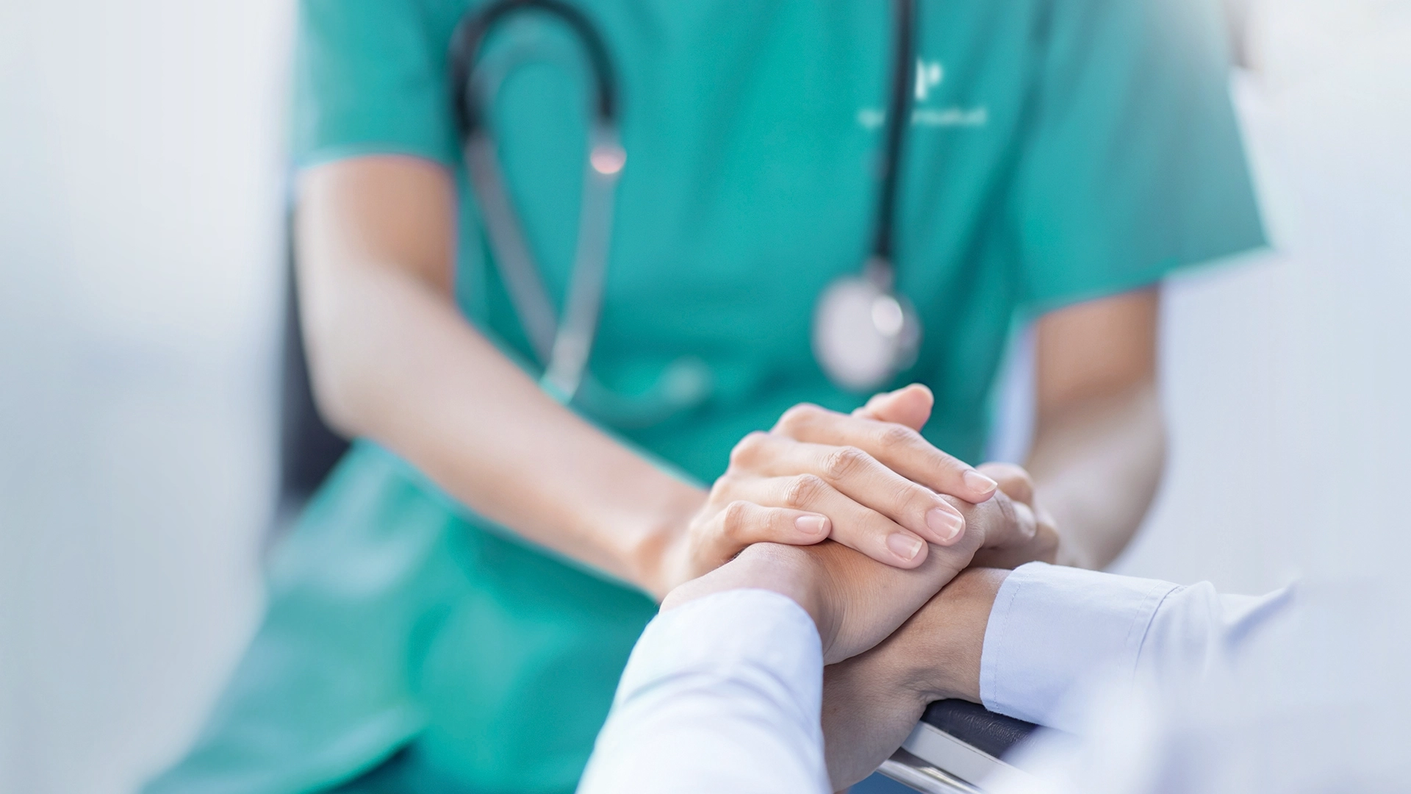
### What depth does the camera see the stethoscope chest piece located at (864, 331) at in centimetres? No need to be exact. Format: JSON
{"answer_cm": 70}

